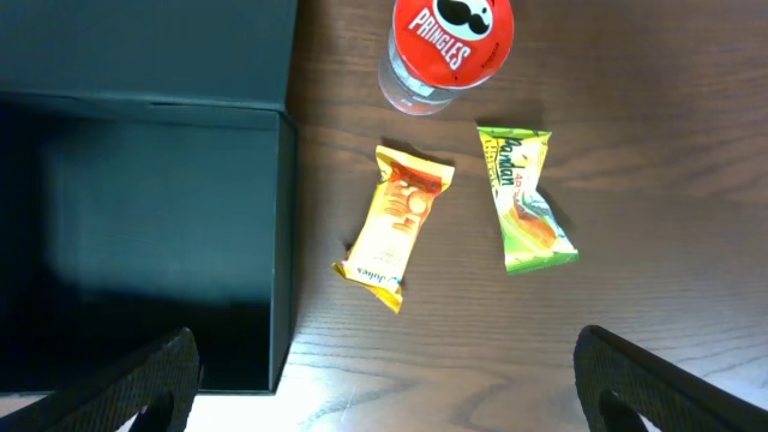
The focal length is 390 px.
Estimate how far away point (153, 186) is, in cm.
30.4
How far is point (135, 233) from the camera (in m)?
0.305
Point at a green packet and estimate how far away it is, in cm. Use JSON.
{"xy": [537, 245], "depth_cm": 30.9}
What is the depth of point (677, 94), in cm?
34.1
